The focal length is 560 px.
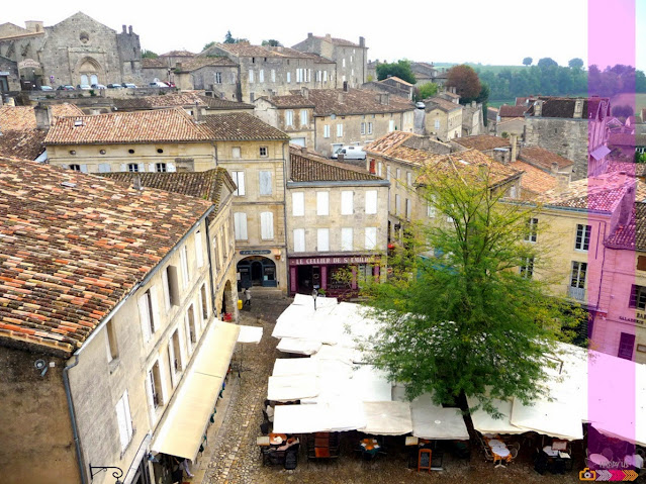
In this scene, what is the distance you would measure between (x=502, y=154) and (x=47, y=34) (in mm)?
54674

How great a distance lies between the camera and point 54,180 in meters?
15.1

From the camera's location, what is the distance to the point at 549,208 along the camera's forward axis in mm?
23945

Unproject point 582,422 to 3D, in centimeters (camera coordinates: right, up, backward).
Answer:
(747, -520, -1617)

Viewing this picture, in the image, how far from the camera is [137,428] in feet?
41.0

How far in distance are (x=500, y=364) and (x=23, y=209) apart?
13.2 m

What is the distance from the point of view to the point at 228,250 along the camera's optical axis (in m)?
25.2

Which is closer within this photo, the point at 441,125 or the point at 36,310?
the point at 36,310

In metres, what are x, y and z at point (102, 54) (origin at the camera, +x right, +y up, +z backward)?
(-26.57, 22.67, -67.84)

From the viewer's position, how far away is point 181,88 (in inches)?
2584

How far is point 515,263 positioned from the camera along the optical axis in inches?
688

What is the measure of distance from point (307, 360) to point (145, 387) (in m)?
7.49

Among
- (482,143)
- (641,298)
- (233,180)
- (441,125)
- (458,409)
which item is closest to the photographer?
(458,409)

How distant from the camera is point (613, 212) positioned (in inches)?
876

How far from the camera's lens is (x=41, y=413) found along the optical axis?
9.25 meters

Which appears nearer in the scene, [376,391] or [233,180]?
[376,391]

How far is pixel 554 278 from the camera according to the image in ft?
75.0

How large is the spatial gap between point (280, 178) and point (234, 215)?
3.19 meters

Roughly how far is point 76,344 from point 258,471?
9.16 metres

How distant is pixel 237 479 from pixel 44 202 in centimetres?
892

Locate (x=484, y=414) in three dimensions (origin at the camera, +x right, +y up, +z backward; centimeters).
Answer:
(462, -494, -1606)

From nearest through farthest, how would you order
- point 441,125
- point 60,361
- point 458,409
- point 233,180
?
1. point 60,361
2. point 458,409
3. point 233,180
4. point 441,125

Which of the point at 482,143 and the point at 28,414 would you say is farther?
the point at 482,143
